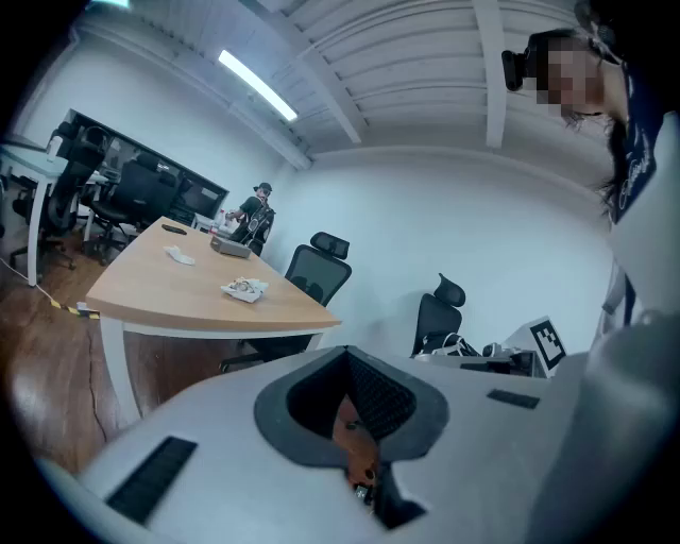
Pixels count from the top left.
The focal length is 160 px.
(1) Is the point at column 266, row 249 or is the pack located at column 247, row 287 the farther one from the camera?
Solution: the point at column 266, row 249
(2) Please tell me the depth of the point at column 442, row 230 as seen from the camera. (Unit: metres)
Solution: 1.311 m
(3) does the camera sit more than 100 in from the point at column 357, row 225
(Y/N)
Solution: N
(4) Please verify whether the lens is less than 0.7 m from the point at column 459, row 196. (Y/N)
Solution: N
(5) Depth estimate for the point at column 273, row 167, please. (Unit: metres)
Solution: 2.789 m
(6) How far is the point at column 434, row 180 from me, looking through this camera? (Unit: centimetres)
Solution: 143.5 cm
